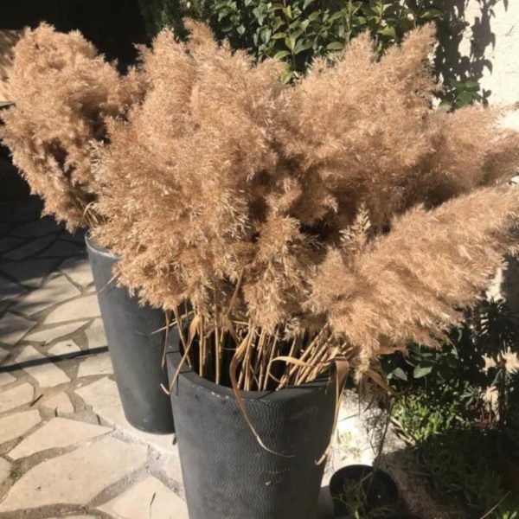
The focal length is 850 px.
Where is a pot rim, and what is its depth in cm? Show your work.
Position in the image: (248, 395)
Opposite edges: (179, 376), (333, 388)
Size in the image = sqrt((333 - 179)^2 + (388 - 376)^2) = 154 px
Actual size ≈ 36.5 cm
Depth = focal length * actual size / size in the image = 850 * 36.5 / 154 = 201.5 cm
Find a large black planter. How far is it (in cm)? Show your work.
Position in the image: (132, 348)
Opposite edges: (91, 240), (160, 432)
Size in the image = sqrt((160 - 91)^2 + (432 - 240)^2) = 204 px
Actual size ≈ 64.8 cm
Depth = focal length * actual size / size in the image = 850 * 64.8 / 204 = 270.0 cm
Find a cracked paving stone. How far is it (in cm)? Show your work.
Position in the image: (57, 437)
Opposite edges: (9, 452), (111, 428)
Size in the image = sqrt((111 - 9)^2 + (452 - 428)^2) = 105 px
Actual size ≈ 36.1 cm
Depth = focal length * actual size / size in the image = 850 * 36.1 / 105 = 292.2 cm
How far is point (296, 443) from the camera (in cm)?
205.8
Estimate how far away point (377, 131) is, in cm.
181.1
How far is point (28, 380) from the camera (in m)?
3.250
